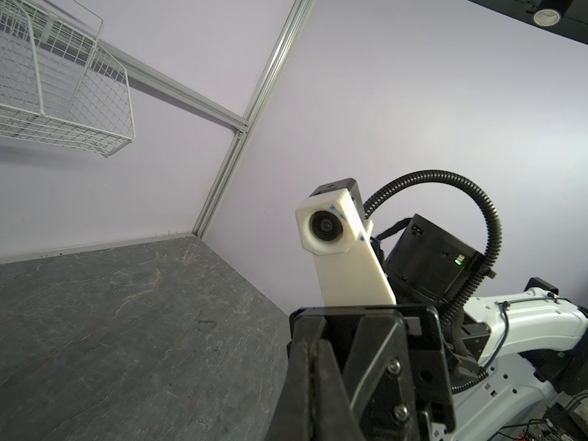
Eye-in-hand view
Q: The spot at (76, 426) — depth? Use cm. Don't use digits.
A: Thirty-three centimetres.
Q: Say the depth of the spot at (247, 402). Use cm. Don't use digits.
A: Forty-six centimetres.
Q: Estimate the distance that separates the spot at (122, 83) and the spot at (76, 426). Use cm. Don't use digits.
A: Fifty centimetres.
Q: For this photo, is the spot at (38, 162) or the spot at (327, 383) closer to the camera?
A: The spot at (327, 383).
